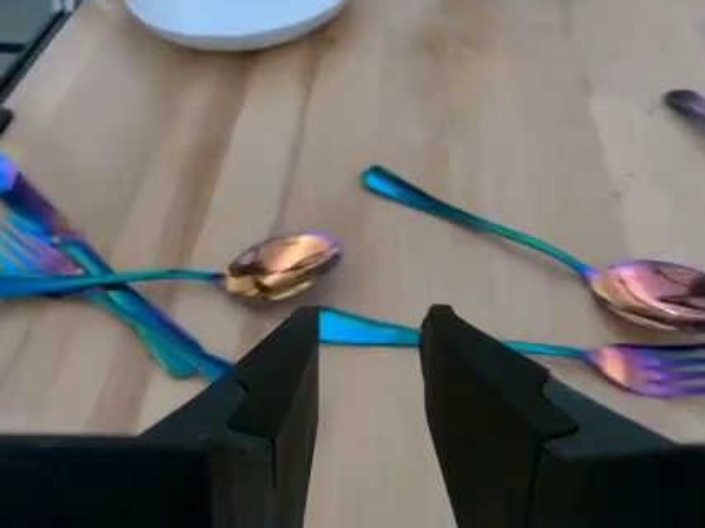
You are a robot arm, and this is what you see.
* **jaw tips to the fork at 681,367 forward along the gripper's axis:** 10.7 cm
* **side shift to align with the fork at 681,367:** 15.1 cm to the right
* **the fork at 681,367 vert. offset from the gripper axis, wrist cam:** 8.5 cm down
